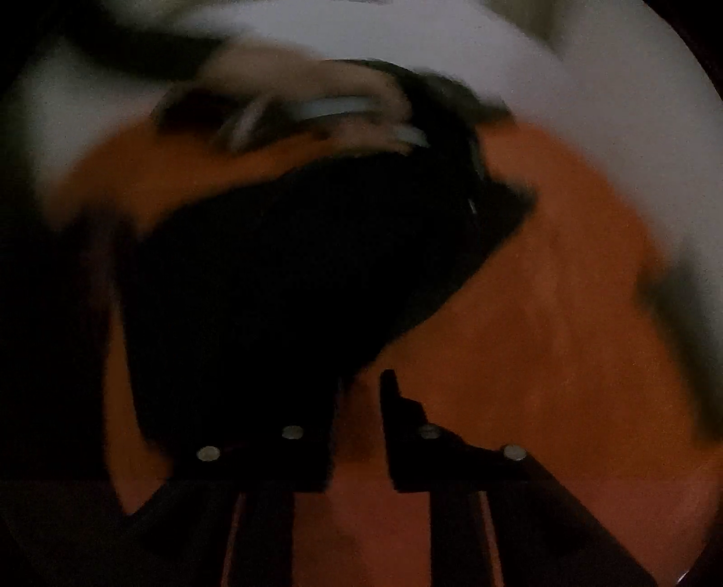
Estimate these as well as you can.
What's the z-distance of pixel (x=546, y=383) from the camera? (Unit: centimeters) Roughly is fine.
18 cm
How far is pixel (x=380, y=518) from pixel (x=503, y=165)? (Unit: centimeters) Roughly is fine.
52 cm
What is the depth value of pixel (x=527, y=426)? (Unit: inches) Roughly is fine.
6 in
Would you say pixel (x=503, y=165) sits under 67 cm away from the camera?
Yes
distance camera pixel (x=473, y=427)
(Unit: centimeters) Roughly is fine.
16 cm
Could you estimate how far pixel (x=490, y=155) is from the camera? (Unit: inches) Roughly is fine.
16 in
